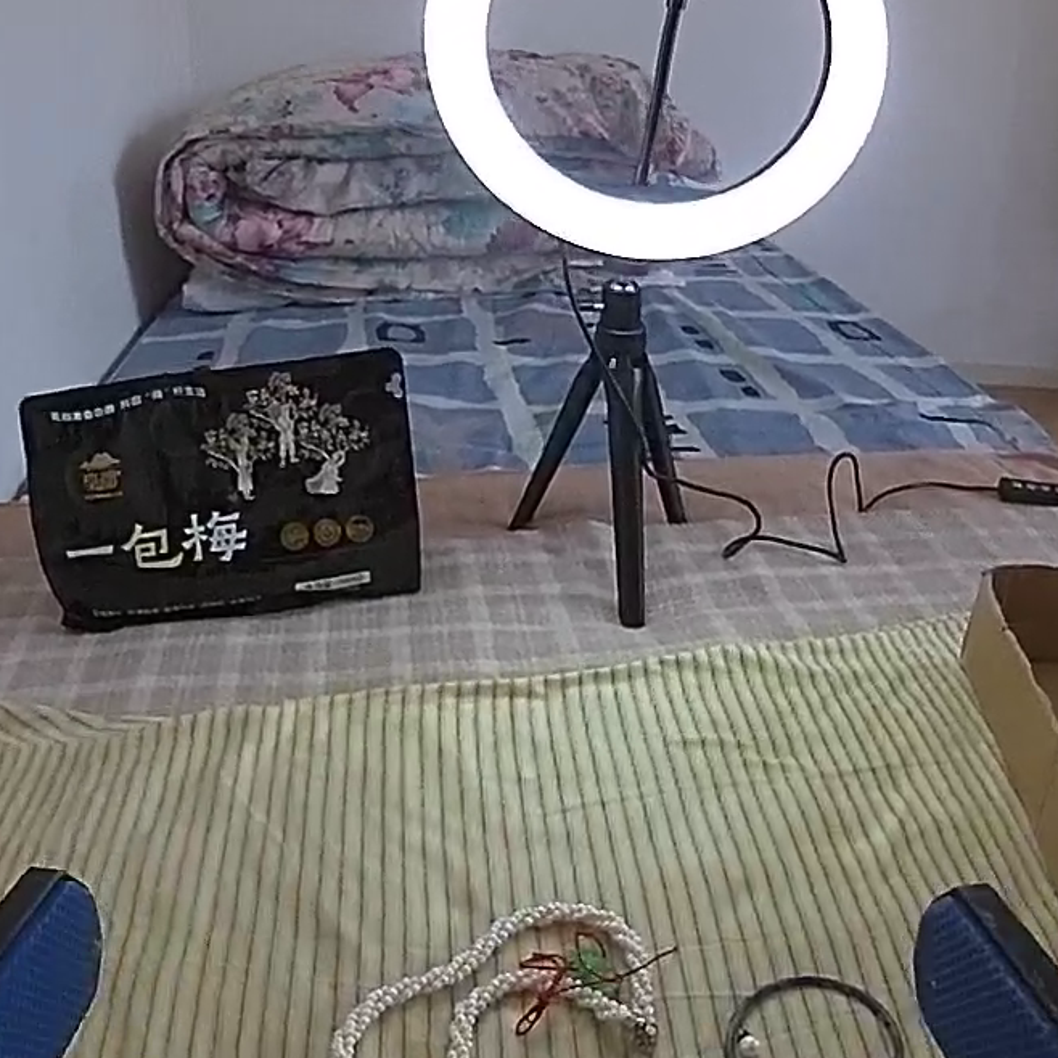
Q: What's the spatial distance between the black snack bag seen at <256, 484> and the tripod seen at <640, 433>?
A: 9.2in
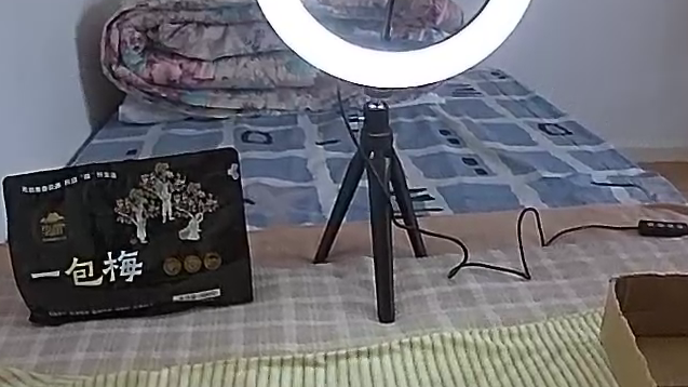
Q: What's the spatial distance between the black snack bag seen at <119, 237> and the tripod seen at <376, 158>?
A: 10.1in
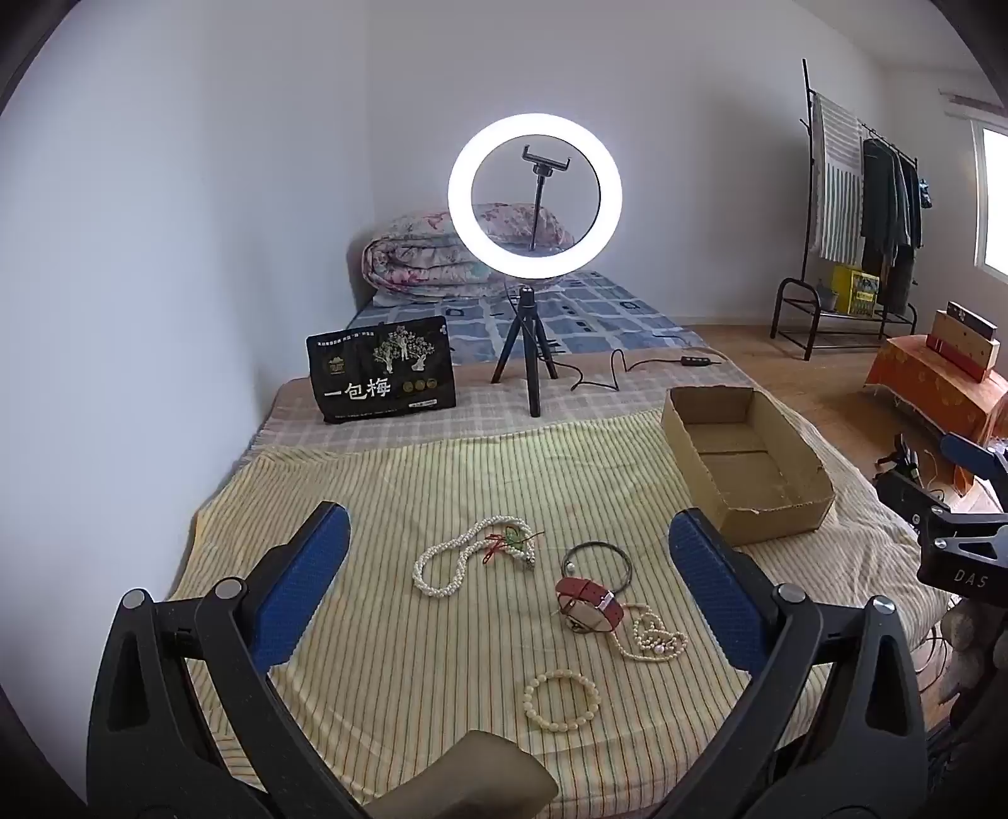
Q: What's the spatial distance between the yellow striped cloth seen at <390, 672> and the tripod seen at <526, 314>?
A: 21.0in
